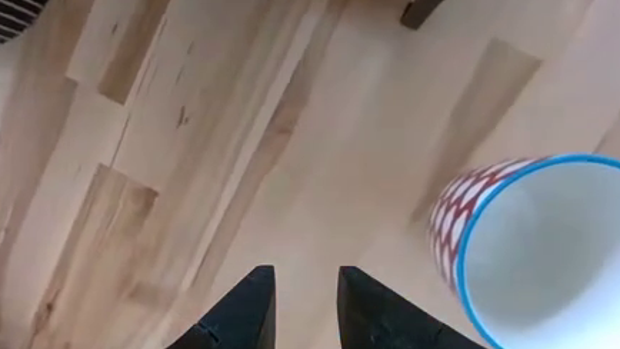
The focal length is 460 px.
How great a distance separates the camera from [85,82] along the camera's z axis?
288mm

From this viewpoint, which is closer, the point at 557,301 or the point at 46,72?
the point at 557,301

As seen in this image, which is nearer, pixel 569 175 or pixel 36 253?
pixel 569 175

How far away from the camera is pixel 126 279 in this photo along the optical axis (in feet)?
0.963

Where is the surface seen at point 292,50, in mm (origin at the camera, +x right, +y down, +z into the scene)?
(-12, -74, 283)

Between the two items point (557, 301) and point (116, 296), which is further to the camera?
point (116, 296)

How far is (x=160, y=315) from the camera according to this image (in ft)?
0.965

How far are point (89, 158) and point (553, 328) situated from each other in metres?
0.270

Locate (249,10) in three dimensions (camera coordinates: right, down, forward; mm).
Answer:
(-37, -98, 283)

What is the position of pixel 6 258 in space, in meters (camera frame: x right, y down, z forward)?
(-0.208, 0.057, 0.295)

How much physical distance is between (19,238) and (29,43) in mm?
128

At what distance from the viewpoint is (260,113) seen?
0.286 meters

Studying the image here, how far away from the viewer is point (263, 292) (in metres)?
0.086

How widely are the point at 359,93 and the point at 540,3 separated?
11.1 centimetres

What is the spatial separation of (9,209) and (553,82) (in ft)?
1.147

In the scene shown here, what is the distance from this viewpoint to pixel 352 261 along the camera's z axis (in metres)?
0.289

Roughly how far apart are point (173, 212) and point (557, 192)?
0.693 ft

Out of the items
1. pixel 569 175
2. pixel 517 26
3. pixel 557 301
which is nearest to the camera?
pixel 569 175

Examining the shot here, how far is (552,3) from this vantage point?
0.278 m

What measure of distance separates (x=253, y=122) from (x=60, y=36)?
0.444 feet

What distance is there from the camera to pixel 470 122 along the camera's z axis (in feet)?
0.927

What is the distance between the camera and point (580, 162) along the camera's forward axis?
0.586ft

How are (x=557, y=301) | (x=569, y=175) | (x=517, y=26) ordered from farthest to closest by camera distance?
(x=517, y=26), (x=557, y=301), (x=569, y=175)
